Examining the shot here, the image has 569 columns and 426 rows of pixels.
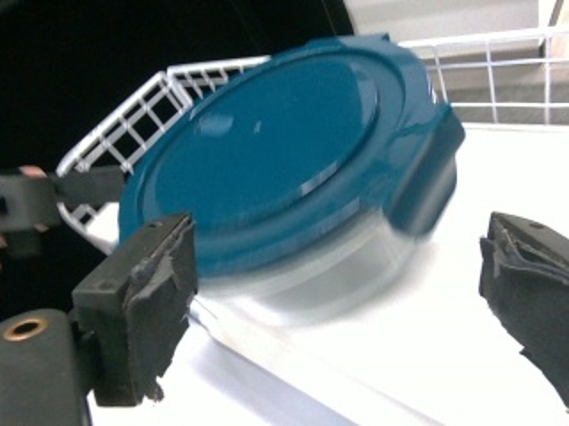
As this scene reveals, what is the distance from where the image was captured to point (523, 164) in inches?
16.16

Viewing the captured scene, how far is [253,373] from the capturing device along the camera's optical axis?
40.5 cm

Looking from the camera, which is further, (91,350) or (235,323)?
(235,323)

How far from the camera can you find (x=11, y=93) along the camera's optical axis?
28.95 inches

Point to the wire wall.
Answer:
(543, 61)

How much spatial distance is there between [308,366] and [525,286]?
323 millimetres

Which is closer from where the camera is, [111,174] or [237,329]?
[111,174]

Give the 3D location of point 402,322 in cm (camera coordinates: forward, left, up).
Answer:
(35.8, -11.2, -10.3)

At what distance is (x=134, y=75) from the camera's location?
848 millimetres

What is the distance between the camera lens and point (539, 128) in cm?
42.7

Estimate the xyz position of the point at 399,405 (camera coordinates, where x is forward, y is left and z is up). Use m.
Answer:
(0.312, -0.095, -0.159)

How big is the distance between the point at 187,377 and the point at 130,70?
670 mm

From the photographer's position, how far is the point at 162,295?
80 millimetres

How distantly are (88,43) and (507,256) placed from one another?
34.89 inches

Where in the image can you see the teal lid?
(285,148)

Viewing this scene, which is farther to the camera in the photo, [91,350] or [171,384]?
[171,384]

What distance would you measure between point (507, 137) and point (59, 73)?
2.598ft

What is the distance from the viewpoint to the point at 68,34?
2.461 ft

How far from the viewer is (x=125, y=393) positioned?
0.235 feet
